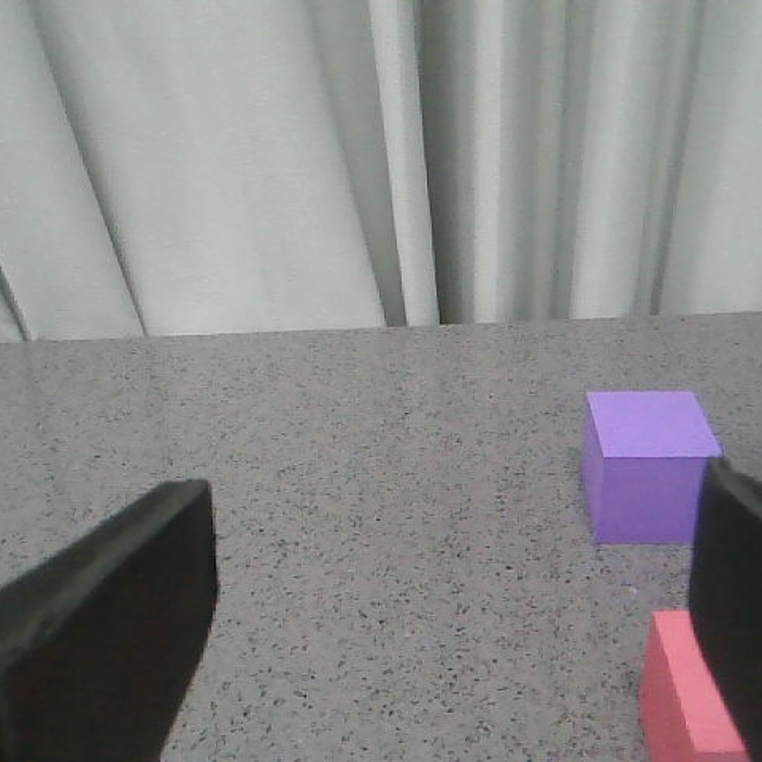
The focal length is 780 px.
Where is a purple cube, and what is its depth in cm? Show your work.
Pixel: (648, 443)
Opposite edges: (650, 541), (653, 390)
Span in pixels = √((653 − 650)² + (541 − 390)²) = 151 px
Physical span ≈ 8.3 cm
Depth = focal length × physical span / span in pixels = 780 × 8.3 / 151 = 42.9 cm
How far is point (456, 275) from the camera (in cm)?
66.0
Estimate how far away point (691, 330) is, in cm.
63.0
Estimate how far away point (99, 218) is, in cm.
59.0
